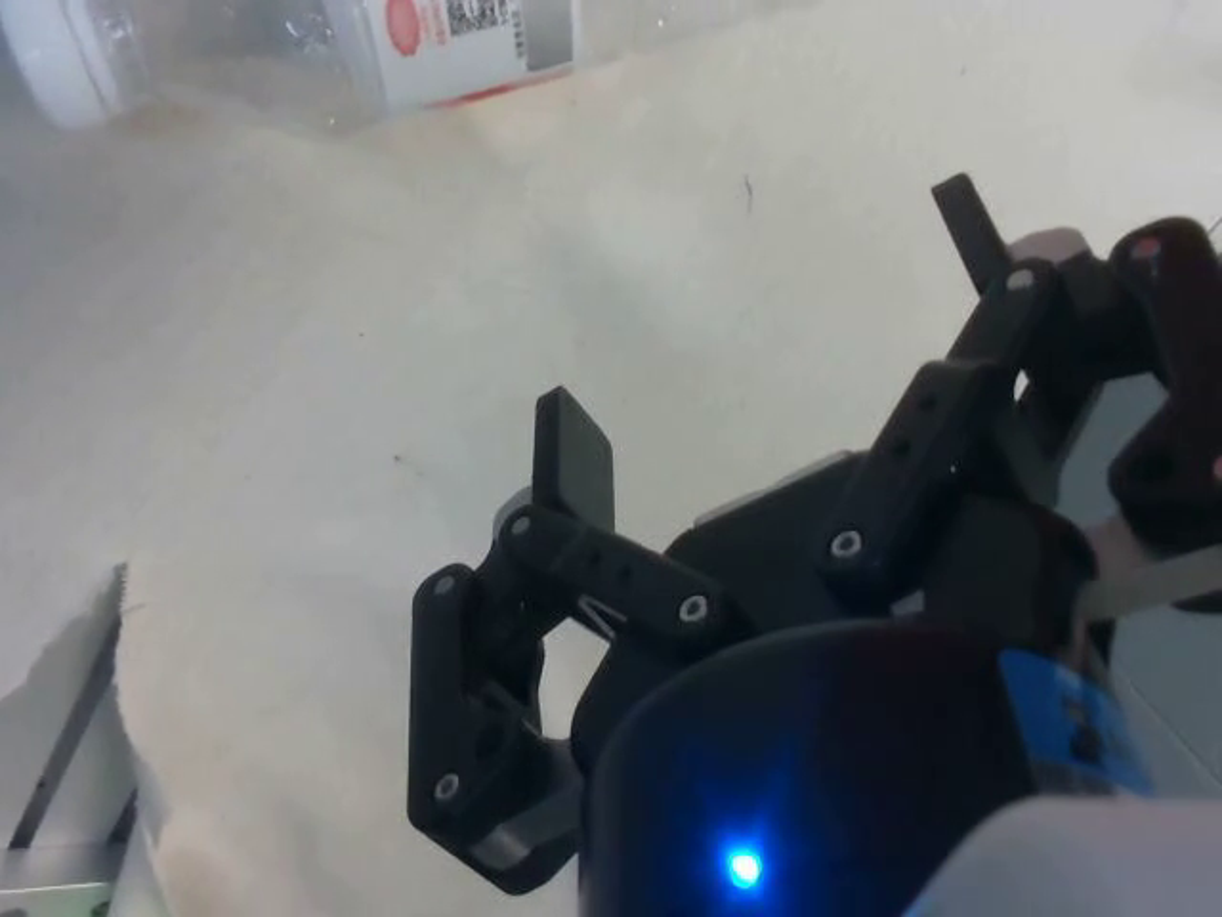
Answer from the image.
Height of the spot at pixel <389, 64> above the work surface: 0.065m.
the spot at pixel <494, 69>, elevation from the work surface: 0.064m.
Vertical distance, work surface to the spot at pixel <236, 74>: 0.055m.
